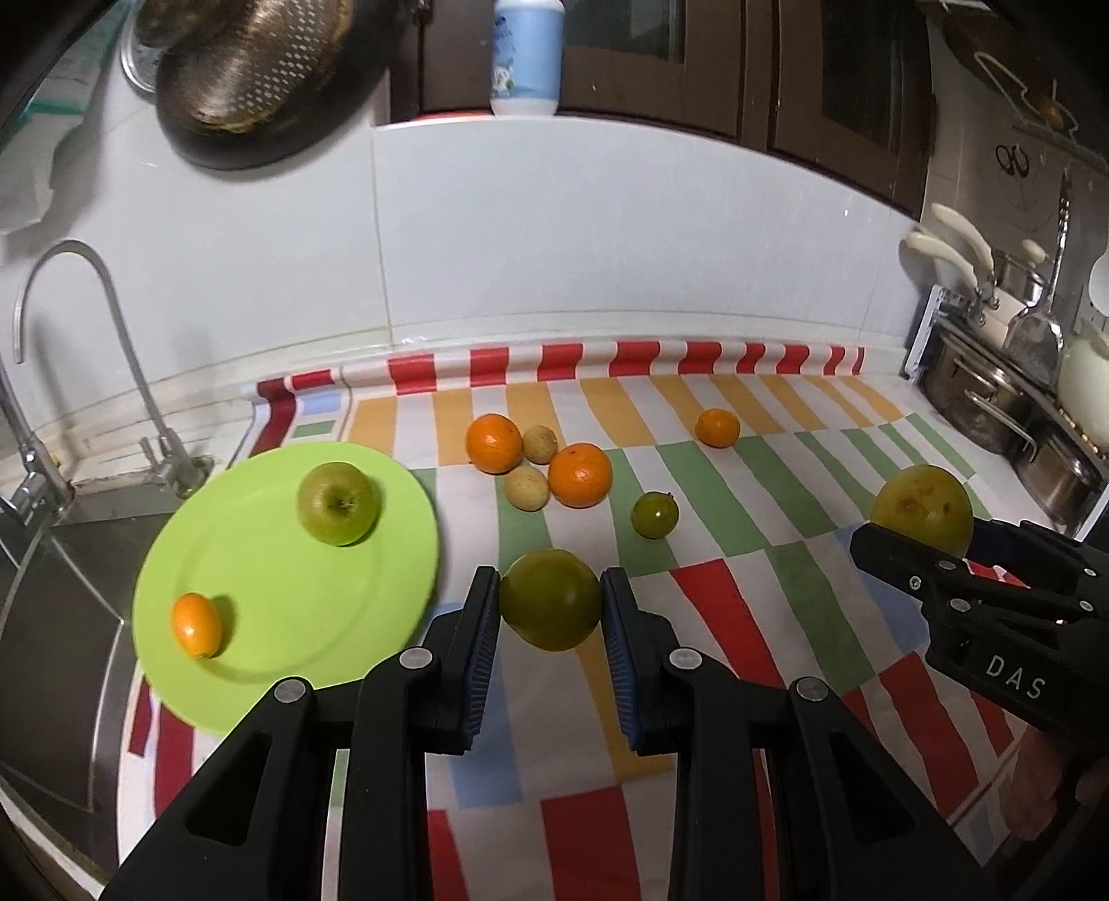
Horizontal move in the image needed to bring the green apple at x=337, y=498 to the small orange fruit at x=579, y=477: right.
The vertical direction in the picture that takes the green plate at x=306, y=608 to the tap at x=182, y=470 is up.
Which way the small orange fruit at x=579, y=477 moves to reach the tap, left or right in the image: left.
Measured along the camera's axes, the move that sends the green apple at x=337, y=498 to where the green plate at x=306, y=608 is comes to 2 cm to the left, 6 cm down and 1 cm back.
